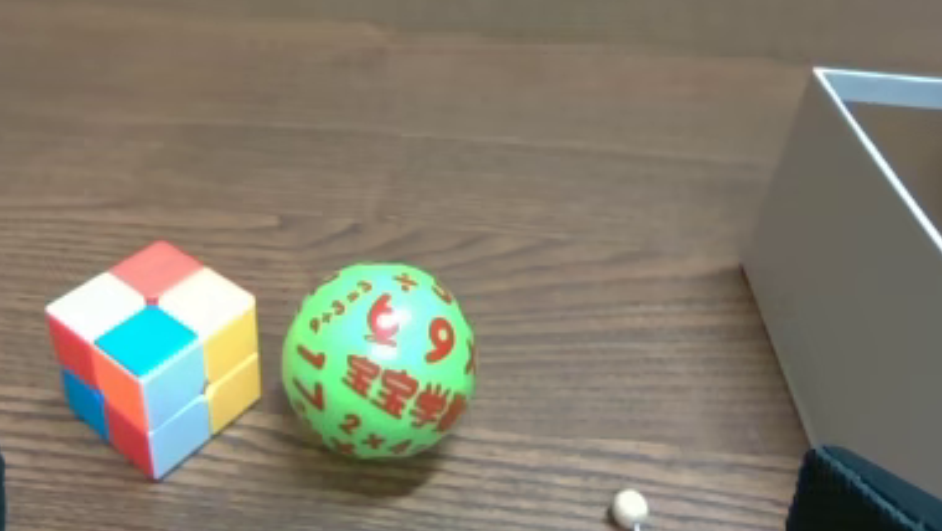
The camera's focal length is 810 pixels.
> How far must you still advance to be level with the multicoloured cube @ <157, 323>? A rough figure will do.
144 mm
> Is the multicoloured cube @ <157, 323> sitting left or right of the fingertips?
left
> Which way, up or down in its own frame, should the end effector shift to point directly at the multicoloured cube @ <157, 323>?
down
